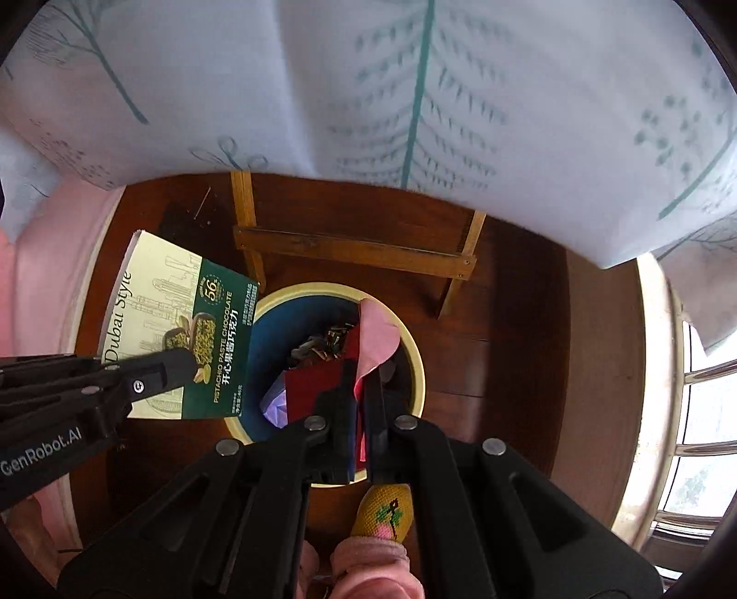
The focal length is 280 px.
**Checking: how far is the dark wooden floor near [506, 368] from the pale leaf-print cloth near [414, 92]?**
25.6 in

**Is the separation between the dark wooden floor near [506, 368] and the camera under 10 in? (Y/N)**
N

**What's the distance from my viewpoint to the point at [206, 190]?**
26.3 in

